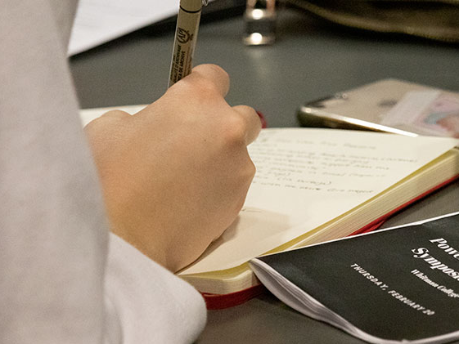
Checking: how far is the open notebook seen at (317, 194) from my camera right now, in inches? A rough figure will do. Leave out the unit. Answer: 23
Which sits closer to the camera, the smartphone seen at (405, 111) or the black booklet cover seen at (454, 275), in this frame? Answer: black booklet cover
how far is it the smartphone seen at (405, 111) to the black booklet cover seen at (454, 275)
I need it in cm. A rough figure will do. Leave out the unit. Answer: 24
